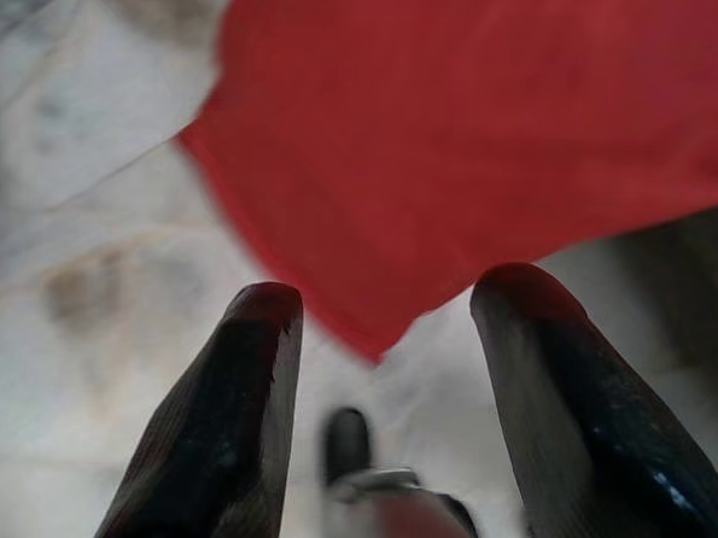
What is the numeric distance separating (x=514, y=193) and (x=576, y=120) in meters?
0.063

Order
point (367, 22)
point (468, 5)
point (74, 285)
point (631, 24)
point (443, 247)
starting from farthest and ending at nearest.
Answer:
point (74, 285)
point (443, 247)
point (367, 22)
point (468, 5)
point (631, 24)

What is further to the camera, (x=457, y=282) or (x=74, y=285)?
(x=74, y=285)

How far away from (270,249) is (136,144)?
9.50 inches

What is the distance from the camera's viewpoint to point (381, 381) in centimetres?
64.7

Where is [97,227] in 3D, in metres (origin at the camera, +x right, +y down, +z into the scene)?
(-0.345, -0.055, 0.645)

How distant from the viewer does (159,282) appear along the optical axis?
64.4cm

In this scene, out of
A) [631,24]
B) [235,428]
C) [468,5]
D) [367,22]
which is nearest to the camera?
[235,428]

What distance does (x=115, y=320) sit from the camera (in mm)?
637

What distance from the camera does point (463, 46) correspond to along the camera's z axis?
1.002 feet

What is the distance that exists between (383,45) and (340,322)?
0.350 m

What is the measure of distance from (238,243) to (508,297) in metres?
0.588

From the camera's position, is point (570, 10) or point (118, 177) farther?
point (118, 177)

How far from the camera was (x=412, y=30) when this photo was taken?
1.052 feet

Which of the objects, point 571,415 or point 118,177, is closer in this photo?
point 571,415

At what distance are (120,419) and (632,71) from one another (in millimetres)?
651

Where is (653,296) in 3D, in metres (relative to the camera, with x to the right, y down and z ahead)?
(0.526, 0.048, 0.880)

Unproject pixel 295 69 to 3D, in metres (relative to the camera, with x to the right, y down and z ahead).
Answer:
(-0.052, -0.164, 0.402)

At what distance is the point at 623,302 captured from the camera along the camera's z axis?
85.9 cm

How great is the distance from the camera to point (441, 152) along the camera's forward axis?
0.352m

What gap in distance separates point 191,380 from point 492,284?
0.061 meters

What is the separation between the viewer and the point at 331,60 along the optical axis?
0.372 meters

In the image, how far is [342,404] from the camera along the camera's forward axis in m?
0.642
